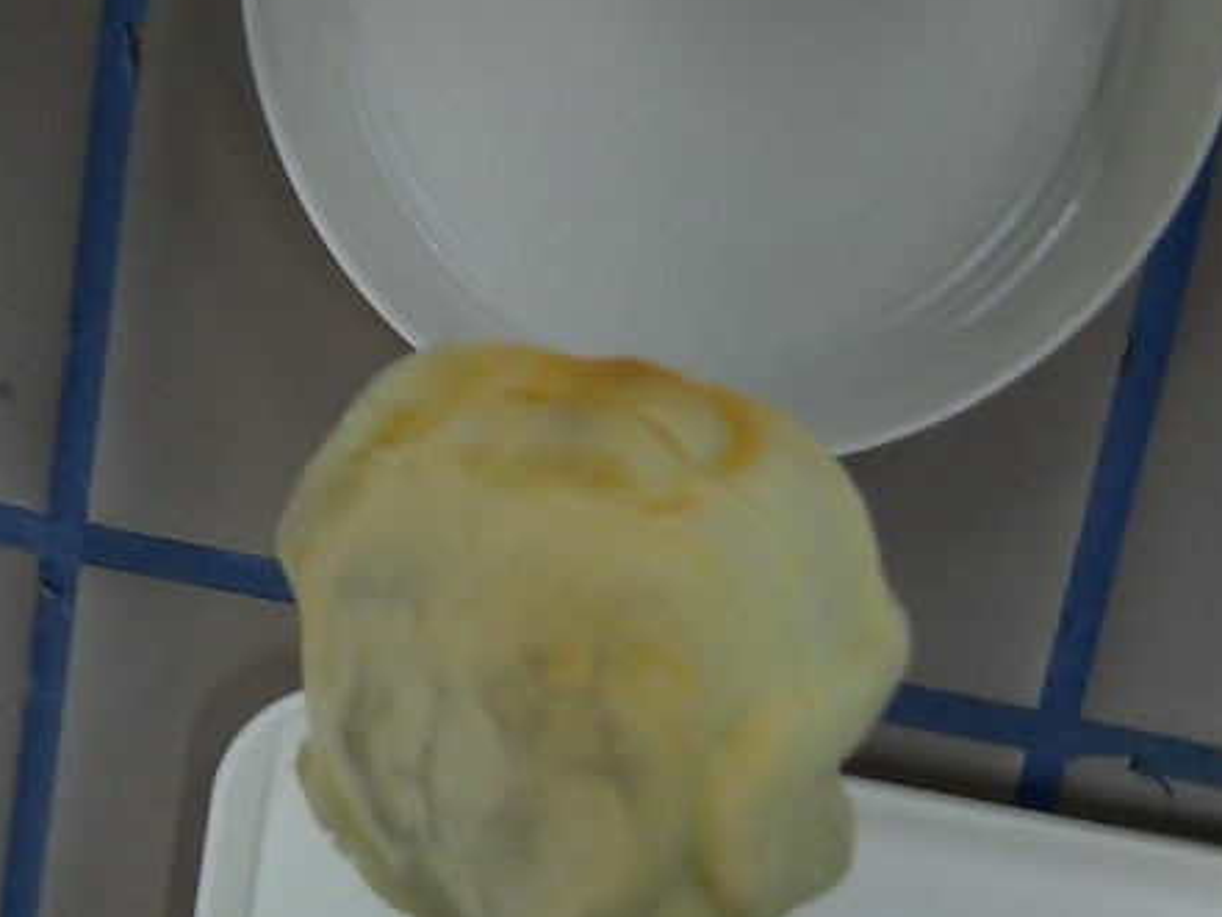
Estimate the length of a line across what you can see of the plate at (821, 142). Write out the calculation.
Real size: about 18.6 cm
Edge pixels: (284, 159), (1201, 159)
Size in the image = 1201 - 284 = 917 px
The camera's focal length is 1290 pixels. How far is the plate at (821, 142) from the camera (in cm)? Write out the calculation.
Distance = focal length * real size / size in the image = 1290 * 18.6 / 917 = 26.2 cm
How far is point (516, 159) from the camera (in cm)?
28.5
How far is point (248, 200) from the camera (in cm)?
29.5
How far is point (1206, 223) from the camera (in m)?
0.28
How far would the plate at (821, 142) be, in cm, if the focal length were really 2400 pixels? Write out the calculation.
Distance = focal length * real size / size in the image = 2400 * 18.6 / 917 = 48.7 cm
